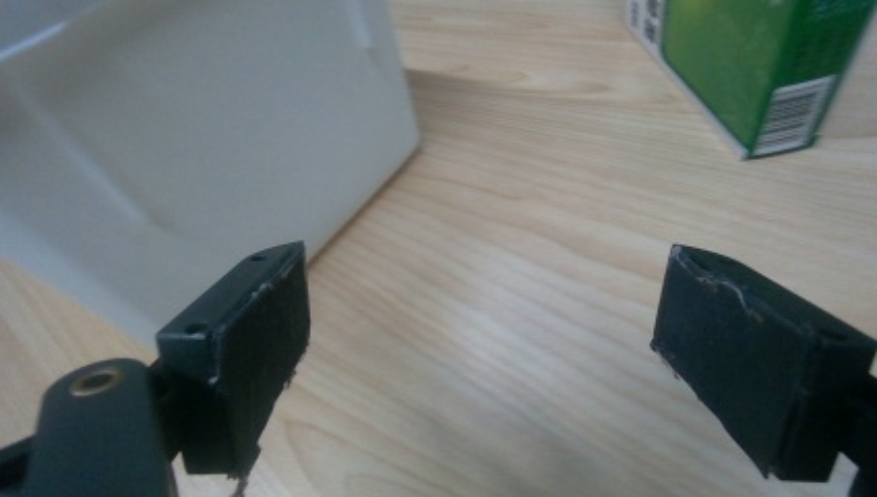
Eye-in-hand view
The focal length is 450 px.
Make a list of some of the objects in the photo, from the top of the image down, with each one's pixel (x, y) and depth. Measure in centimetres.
1. green cardboard box: [768, 73], 16.2 cm
2. white plastic bin: [149, 148], 13.0 cm

